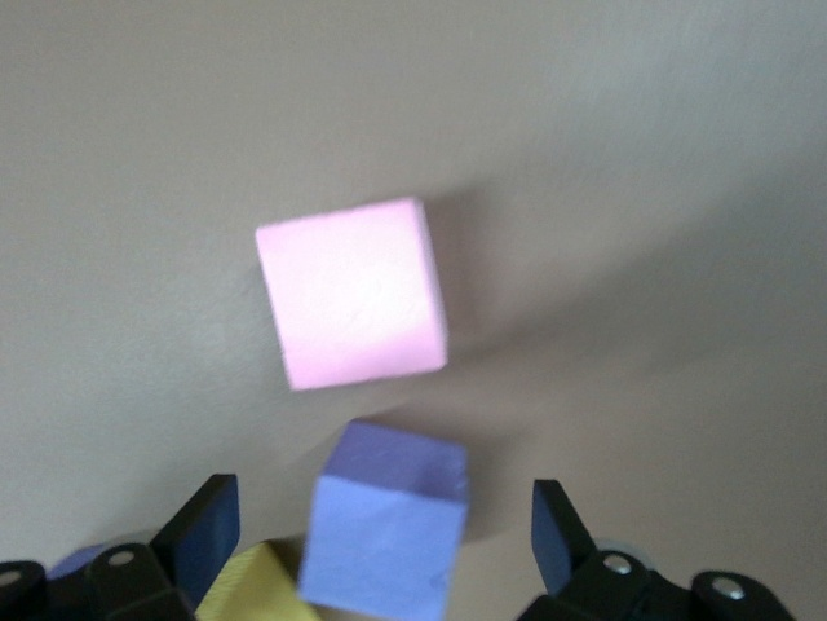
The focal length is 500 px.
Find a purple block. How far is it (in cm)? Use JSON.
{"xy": [392, 488], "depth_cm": 19.9}
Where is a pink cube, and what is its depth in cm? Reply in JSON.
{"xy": [349, 274], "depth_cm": 18.2}
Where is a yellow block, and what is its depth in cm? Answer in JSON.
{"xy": [253, 589], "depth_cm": 24.6}
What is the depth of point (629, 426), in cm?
24.3
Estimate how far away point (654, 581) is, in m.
0.102
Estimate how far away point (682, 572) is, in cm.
25.2
